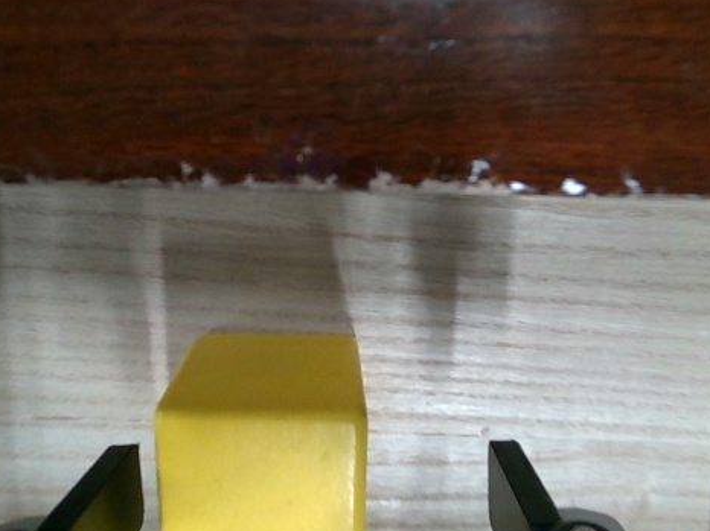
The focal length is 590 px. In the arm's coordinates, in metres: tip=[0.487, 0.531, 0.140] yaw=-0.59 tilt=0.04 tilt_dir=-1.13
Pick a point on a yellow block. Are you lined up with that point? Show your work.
Yellow block: pixel (264, 455)
Spot straight below the gripper: (315, 452)
Gap right in the image ≈ -0.010 m
Gap up in the image ≈ 0.015 m
Image right, in the arm's axes = (cos(yaw), sin(yaw)) = (cos(-0.59), sin(-0.59)) = (0.831, -0.556)
Image up, in the arm's axes = (-sin(yaw), cos(yaw)) = (0.556, 0.831)
Move = gap right × image right + gap up × image up = -0.010 × (0.831, -0.556) + 0.015 × (0.556, 0.831) = (0.000, 0.018) m
Target = tip + move = (0.487, 0.531) + (0.000, 0.018) = (0.487, 0.549) m
Length of the move = √(0.000² + 0.018²) = 0.018 m
Lined up (within 0.02 m)? 0.018 < 0.02, so yes
